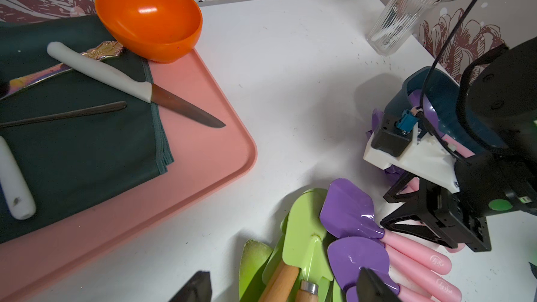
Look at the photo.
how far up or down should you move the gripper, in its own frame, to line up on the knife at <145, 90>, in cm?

up by 5.1cm

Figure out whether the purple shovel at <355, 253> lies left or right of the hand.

right

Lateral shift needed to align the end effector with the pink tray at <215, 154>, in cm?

left by 8.9cm

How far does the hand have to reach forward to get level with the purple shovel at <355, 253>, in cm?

10.5cm

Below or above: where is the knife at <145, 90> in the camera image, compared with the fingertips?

above

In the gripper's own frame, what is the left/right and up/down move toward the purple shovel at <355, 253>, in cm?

right by 8.3cm and down by 10.7cm

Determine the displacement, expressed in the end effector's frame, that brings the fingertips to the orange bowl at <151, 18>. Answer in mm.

left by 182mm, up by 129mm and forward by 268mm

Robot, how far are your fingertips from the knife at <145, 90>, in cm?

26.7cm

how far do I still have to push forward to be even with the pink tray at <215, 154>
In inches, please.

6.8in

